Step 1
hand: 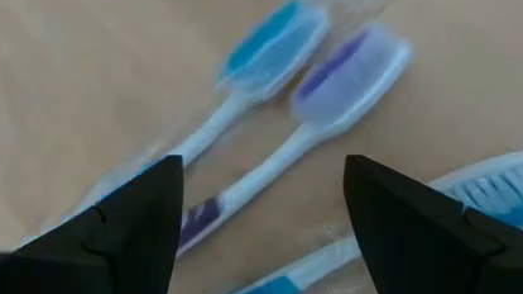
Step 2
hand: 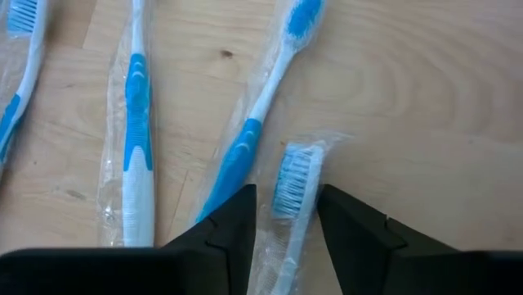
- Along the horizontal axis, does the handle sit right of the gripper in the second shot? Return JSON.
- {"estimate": false}
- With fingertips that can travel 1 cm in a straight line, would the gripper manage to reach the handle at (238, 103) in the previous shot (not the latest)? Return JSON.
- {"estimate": false}
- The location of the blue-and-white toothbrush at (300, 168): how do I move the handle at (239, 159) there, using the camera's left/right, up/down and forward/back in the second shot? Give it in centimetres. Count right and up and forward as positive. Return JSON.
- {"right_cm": 2.6, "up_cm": -0.3, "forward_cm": -0.8}
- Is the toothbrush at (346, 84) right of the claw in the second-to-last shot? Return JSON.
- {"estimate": true}
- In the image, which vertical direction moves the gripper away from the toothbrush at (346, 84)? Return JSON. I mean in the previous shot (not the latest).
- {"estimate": "down"}
